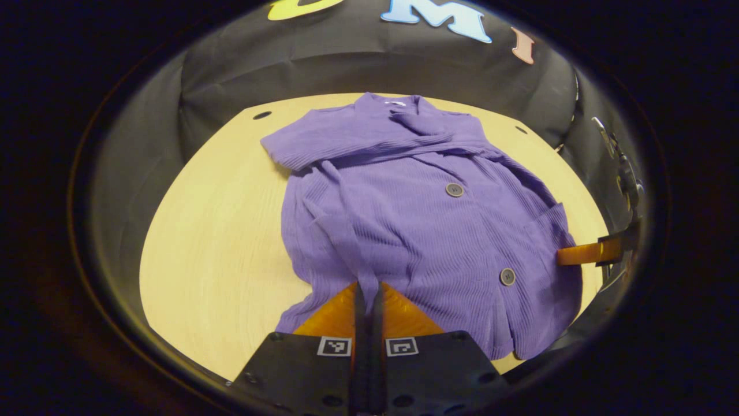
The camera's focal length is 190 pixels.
**Question:** How do point [320, 200] and point [297, 252] compare, which is closer to the camera?
**Answer:** Point [297, 252].

**Question:** distance from camera to point [483, 302]?
**Answer:** Around 5.3 inches.

**Question:** Does the camera see point [466, 117] from a shorter distance than the purple buttoned garment near [415, 202]? (yes/no)
**Answer:** No.

